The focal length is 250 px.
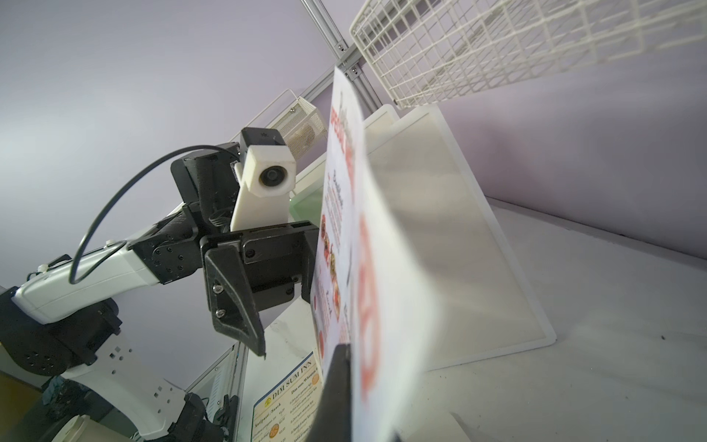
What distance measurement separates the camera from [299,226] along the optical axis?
24.7 cm

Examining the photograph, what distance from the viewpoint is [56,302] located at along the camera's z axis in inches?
12.27

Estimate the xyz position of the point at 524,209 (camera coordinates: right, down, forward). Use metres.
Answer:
(0.330, -0.011, 0.467)

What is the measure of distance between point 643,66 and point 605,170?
0.125 metres

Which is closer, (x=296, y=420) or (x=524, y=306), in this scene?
(x=524, y=306)

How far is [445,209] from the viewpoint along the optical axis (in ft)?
0.943

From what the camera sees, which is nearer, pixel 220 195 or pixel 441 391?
pixel 220 195

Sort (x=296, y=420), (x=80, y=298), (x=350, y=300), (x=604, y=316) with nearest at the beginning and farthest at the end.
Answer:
(x=350, y=300) → (x=604, y=316) → (x=80, y=298) → (x=296, y=420)

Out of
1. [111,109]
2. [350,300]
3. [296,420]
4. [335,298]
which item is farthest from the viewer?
[111,109]

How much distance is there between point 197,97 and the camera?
0.610 m

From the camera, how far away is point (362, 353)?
7.0 centimetres

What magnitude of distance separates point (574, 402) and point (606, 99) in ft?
0.972

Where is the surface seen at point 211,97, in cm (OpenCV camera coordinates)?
(-34.3, -27.6, 61.7)

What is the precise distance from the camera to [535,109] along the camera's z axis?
0.333 metres

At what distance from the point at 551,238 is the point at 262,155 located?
442mm

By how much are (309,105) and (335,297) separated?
0.525 meters

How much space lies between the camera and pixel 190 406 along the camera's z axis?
19.30 inches

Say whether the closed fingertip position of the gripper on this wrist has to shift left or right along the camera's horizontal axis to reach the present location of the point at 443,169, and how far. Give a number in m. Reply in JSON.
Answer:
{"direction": "right", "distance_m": 0.103}

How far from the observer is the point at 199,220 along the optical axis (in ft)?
0.895

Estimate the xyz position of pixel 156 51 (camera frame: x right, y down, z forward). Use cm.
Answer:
(-44.2, -35.2, 56.6)

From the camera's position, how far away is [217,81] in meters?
0.612

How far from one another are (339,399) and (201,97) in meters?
0.728

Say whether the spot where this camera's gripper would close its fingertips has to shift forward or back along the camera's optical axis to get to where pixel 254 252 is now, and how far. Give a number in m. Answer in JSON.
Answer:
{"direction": "forward", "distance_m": 0.113}

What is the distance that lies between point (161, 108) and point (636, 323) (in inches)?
35.45

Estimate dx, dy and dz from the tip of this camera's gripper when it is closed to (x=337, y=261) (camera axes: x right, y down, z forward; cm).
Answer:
(-0.6, -3.2, 1.5)

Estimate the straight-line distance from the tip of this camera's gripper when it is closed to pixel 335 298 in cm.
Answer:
2.8

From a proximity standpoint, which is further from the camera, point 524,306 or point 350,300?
point 524,306
